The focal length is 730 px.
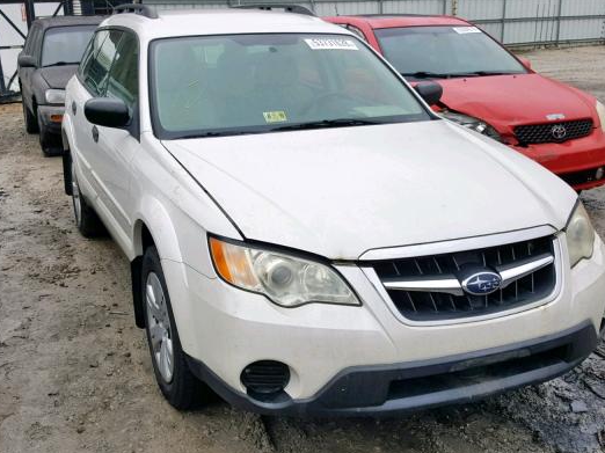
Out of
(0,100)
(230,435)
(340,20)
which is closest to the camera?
(230,435)

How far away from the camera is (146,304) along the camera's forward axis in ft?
11.4

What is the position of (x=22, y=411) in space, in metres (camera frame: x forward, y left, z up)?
(3.37, 1.28, -0.85)

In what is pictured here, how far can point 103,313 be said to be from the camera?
446cm

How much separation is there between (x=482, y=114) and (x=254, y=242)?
382cm

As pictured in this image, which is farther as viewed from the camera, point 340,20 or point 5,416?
point 340,20

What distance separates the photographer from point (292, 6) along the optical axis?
5562 mm

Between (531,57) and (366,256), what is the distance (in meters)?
21.6

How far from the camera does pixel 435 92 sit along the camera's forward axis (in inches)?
187

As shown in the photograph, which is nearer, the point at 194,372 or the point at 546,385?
the point at 194,372

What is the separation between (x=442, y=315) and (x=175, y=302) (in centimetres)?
104

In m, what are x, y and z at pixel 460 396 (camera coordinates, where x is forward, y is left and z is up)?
(2.67, -0.57, -0.62)

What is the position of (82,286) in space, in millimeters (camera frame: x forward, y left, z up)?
(4899, 1466, -402)

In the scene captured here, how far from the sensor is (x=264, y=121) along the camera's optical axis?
3.80m

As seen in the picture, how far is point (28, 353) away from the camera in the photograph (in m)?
3.94

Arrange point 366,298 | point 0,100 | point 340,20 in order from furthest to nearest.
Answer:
point 0,100
point 340,20
point 366,298

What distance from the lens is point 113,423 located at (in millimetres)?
3260

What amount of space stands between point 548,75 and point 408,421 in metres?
16.0

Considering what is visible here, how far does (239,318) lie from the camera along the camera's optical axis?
8.47 ft

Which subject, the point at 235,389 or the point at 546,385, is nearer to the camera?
the point at 235,389

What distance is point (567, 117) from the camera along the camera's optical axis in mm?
5872

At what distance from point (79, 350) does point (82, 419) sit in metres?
0.74

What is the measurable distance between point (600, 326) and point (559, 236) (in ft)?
1.60
